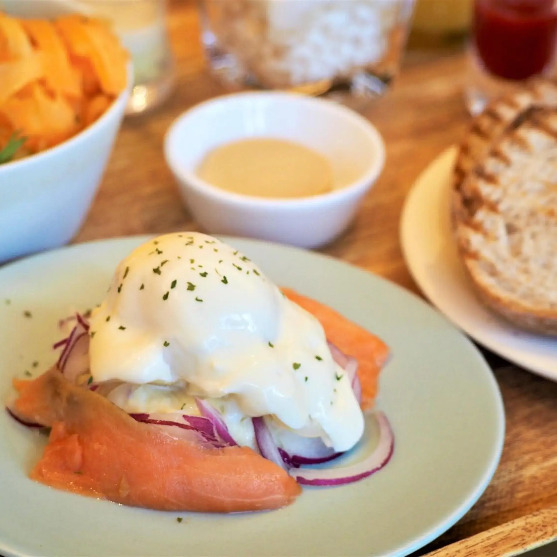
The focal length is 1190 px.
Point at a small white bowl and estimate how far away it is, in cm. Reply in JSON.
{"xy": [285, 125], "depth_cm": 53.8}
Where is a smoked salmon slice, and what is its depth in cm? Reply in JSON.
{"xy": [141, 457], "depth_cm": 36.7}
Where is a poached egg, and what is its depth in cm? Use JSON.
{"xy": [217, 344], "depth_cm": 37.0}
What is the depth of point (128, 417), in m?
0.369
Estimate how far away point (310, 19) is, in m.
0.542
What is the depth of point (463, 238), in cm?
45.3
